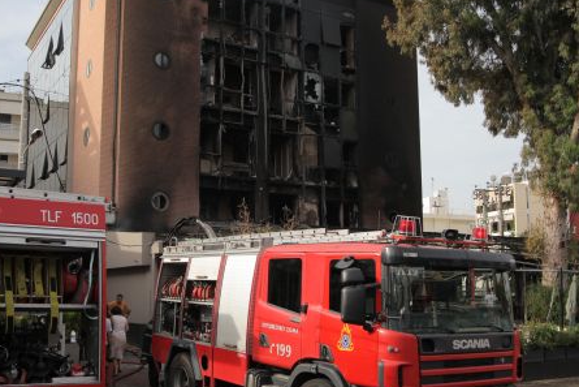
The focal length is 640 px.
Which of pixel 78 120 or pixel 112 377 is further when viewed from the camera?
pixel 78 120

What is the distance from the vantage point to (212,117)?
89.8 feet

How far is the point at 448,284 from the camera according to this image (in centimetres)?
762

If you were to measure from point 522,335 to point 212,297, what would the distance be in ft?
27.1

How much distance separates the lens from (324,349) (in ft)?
25.7

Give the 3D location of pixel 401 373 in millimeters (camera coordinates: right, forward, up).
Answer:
(1222, 6934, -1963)

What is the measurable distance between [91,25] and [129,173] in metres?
7.60

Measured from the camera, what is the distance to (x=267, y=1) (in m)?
29.4

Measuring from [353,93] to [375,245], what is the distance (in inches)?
984

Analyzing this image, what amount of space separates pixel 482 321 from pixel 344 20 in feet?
85.6

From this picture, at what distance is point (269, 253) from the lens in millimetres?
9192

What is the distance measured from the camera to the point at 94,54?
88.7 ft

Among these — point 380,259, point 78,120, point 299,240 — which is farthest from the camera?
point 78,120

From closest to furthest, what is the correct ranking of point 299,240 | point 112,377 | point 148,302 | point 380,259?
point 380,259 → point 299,240 → point 112,377 → point 148,302

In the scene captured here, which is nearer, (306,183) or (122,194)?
(122,194)

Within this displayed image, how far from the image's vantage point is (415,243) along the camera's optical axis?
7.81m

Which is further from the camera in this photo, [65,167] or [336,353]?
[65,167]

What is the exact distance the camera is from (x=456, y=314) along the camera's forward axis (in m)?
7.60

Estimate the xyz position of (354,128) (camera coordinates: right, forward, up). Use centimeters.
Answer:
(318, 3130, 318)

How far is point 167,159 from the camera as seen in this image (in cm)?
2528

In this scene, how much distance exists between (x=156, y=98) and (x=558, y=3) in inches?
584

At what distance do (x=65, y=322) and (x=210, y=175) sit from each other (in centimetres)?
2045

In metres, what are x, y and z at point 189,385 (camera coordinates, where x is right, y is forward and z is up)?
(-1.64, 10.35, -3.13)
